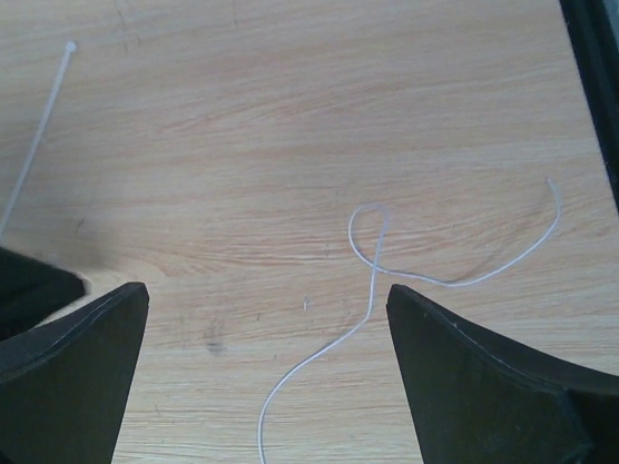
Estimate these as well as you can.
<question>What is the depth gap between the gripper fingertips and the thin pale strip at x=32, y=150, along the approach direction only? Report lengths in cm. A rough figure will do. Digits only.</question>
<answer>21</answer>
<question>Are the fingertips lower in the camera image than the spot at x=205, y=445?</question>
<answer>no</answer>
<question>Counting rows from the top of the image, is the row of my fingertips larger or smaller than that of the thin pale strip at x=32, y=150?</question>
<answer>larger</answer>
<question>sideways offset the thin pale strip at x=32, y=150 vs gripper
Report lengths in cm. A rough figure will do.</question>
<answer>left 22</answer>
